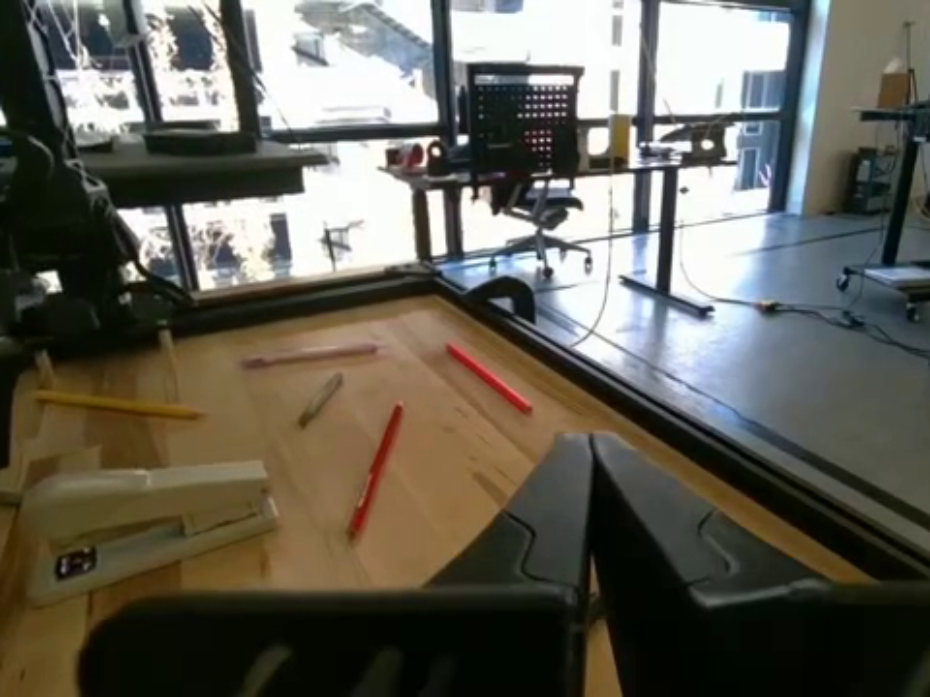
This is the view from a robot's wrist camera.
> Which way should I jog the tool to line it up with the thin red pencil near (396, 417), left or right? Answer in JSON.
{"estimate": "left"}
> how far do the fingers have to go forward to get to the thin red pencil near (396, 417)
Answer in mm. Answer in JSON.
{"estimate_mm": 357}
